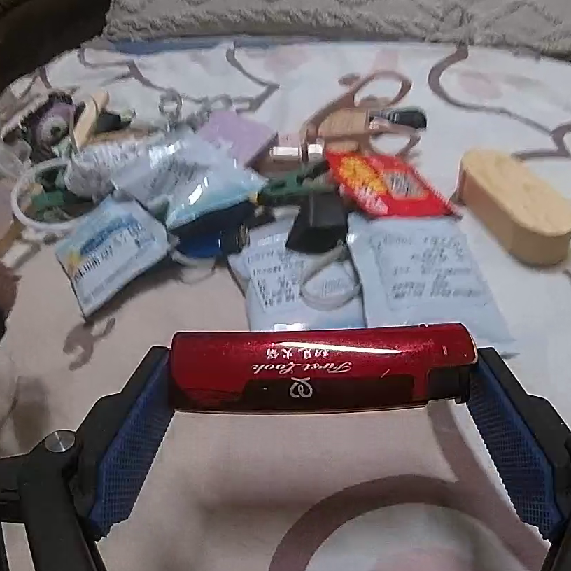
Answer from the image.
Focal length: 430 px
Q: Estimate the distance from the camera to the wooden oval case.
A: Depth: 22.0 cm.
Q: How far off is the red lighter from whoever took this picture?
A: Depth: 10.3 cm.
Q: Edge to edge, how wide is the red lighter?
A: 2.1 cm, roughly.
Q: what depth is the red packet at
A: Somewhere near 25.4 cm.
